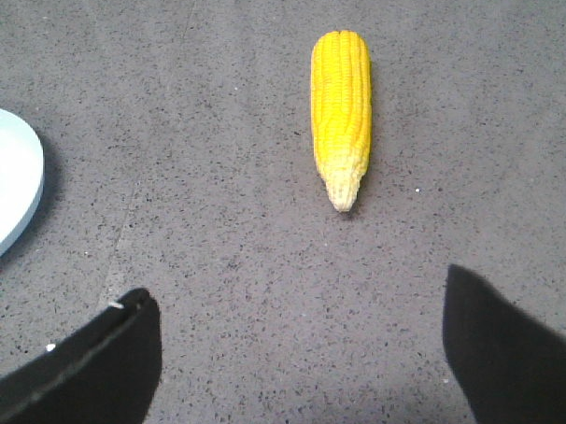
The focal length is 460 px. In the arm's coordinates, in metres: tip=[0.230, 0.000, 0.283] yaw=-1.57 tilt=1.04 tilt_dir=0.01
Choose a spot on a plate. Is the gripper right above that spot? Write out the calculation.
Plate: pixel (21, 153)
Where the gripper would land: below the image
Offset right in the image ≈ -0.225 m
Offset up in the image ≈ 0.211 m
Image right, in the arm's axes = (cos(yaw), sin(yaw)) = (cos(-1.57), sin(-1.57)) = (0.001, -1.000)
Image up, in the arm's axes = (-sin(yaw), cos(yaw)) = (1.000, 0.001)
Move = offset right × image right + offset up × image up = -0.225 × (0.001, -1.000) + 0.211 × (1.000, 0.001) = (0.211, 0.225) m
Goal = tip + move = (0.230, 0.000) + (0.211, 0.225) = (0.441, 0.225) m
Length of the move = √(0.211² + 0.225²) = 0.308 m
Lined up (within 0.02 m)? 0.308 ≥ 0.02, so no
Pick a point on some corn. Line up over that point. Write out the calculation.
Corn: pixel (341, 86)
Where the gripper would land: below the image
Offset right in the image ≈ 0.031 m
Offset up in the image ≈ 0.242 m
Image right, in the arm's axes = (cos(yaw), sin(yaw)) = (cos(-1.57), sin(-1.57)) = (0.001, -1.000)
Image up, in the arm's axes = (-sin(yaw), cos(yaw)) = (1.000, 0.001)
Move = offset right × image right + offset up × image up = 0.031 × (0.001, -1.000) + 0.242 × (1.000, 0.001) = (0.242, -0.031) m
Goal = tip + move = (0.230, 0.000) + (0.242, -0.031) = (0.472, -0.031) m
Length of the move = √(0.242² + (-0.031)²) = 0.244 m
Lined up to begin with (within 0.02 m)? 0.244 ≥ 0.02, so no
